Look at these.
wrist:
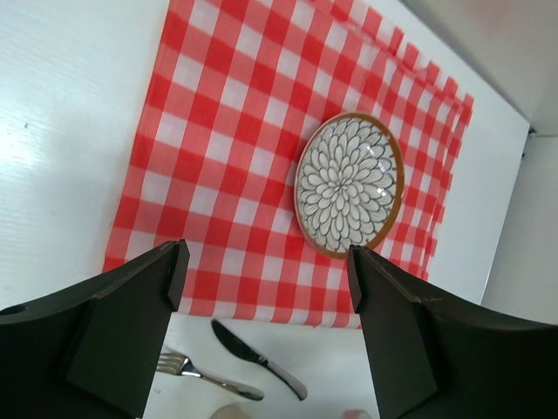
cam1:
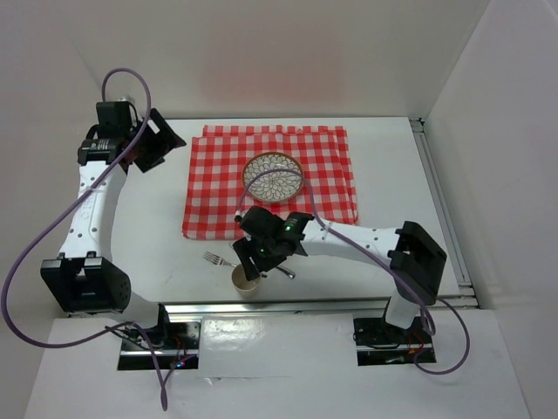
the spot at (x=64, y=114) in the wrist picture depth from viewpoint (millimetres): 316
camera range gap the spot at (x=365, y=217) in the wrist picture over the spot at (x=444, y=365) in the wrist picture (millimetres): 464
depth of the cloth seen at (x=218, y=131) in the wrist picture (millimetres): 395
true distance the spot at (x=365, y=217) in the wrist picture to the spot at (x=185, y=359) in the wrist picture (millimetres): 324
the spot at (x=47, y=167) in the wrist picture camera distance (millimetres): 316
